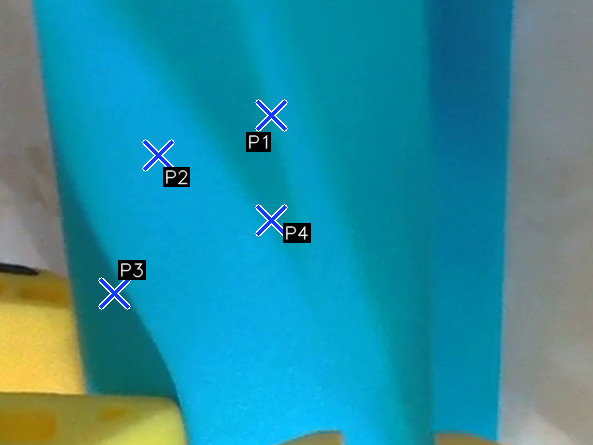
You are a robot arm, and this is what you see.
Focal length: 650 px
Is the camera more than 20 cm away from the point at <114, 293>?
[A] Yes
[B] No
B

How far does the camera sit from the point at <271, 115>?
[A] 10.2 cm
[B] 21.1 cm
A

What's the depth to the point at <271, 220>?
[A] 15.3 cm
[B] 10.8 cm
B

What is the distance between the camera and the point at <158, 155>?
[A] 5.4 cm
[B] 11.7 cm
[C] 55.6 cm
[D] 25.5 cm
B

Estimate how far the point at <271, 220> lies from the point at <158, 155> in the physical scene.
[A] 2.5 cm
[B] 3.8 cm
A

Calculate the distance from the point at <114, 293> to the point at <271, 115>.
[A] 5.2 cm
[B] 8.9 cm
A

